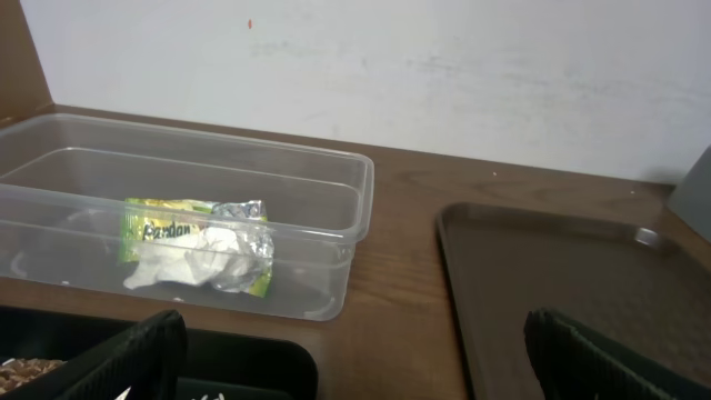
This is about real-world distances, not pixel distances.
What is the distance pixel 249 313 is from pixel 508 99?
0.495m

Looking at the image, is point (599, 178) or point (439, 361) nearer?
point (439, 361)

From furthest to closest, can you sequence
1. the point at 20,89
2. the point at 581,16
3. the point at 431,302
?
the point at 20,89, the point at 581,16, the point at 431,302

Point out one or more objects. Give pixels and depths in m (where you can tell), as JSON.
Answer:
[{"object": "clear tub", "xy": [332, 177]}, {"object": "crumpled snack wrapper", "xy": [200, 245], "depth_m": 0.252}, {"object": "large brown serving tray", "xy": [578, 277], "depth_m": 0.379}]

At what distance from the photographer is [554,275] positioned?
1.236 ft

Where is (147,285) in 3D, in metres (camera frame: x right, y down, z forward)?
(-0.166, 0.066, 0.281)

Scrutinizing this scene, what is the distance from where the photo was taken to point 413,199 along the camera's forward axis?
477 mm

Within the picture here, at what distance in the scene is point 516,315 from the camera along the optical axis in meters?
0.324

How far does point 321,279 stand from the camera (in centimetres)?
26.5

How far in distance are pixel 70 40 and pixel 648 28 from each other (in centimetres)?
86.2

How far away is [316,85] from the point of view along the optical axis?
57.0cm

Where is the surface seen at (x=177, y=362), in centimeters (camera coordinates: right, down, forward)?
(-4.6, 4.1, 9.2)

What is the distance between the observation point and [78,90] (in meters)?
0.594

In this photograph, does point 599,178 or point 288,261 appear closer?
point 288,261

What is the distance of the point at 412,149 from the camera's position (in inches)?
24.35

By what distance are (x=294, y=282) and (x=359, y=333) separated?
70mm

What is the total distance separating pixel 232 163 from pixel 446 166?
0.345 m

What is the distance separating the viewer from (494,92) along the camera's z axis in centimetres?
56.3
